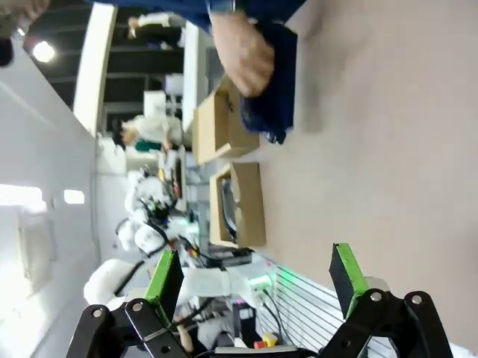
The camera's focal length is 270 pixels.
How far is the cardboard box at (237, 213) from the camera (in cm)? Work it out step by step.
Real span ≈ 23.0 cm
Endpoints: (237, 163), (237, 247)
Span in the image = 247 - 163 = 84 px
Depth = focal length · real span / span in the image = 270 · 23.0 / 84 = 73.9 cm
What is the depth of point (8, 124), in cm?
184.8
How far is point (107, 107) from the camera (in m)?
5.408
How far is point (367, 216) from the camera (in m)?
0.385
